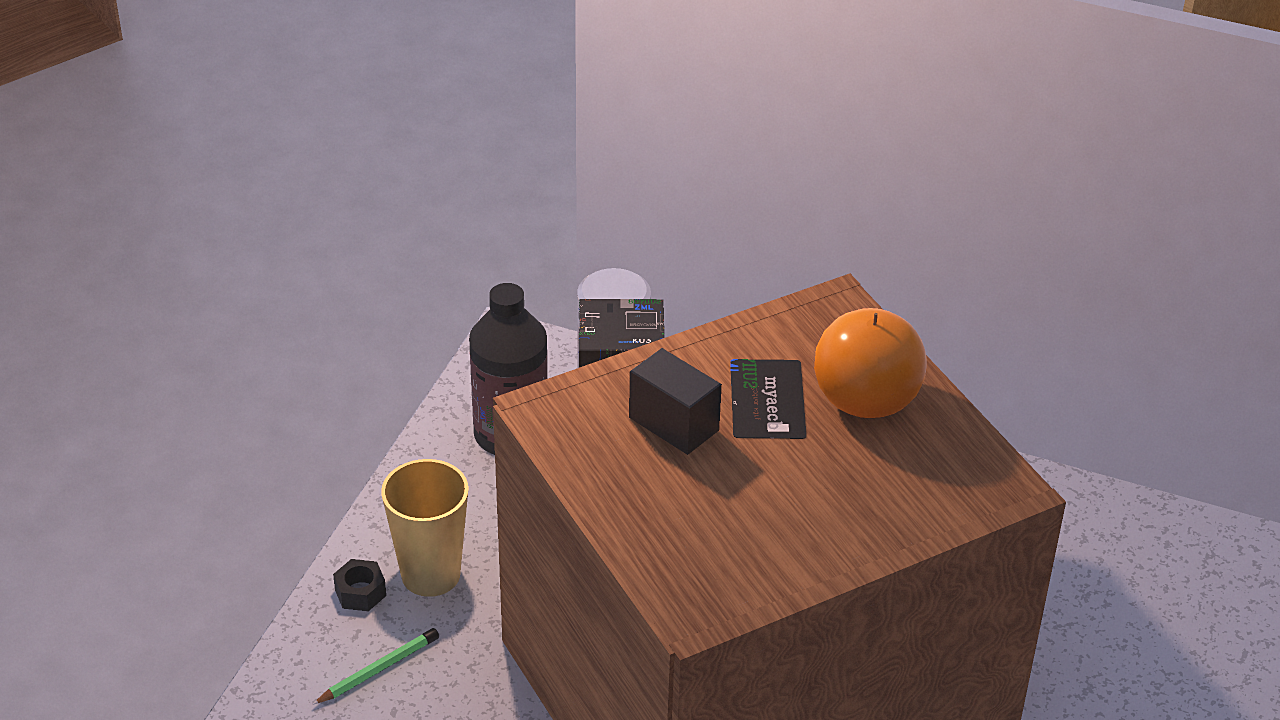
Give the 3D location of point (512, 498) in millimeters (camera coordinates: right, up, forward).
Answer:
(-97, -105, 1678)

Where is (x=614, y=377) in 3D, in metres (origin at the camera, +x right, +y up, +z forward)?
(-0.019, -0.013, 1.675)

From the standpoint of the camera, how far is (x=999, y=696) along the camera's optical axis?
1.71 meters

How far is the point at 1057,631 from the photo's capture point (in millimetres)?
1845

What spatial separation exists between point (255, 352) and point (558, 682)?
4.831ft

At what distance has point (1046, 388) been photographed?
2.28 m

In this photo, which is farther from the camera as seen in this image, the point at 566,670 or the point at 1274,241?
the point at 1274,241

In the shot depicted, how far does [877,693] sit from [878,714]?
1.05 inches

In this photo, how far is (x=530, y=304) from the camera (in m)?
3.18

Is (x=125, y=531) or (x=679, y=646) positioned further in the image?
(x=125, y=531)

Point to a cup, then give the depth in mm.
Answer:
(427,523), 1789 mm

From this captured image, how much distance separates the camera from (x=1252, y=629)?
185.0cm

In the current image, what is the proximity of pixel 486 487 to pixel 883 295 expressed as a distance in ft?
1.75

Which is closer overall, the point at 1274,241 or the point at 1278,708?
the point at 1278,708

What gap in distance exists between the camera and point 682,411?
1589mm

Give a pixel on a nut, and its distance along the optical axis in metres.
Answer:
(358, 575), 1.868 metres

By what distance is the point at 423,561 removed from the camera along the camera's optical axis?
182.6cm

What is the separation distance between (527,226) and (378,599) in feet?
4.96

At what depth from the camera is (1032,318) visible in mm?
2227
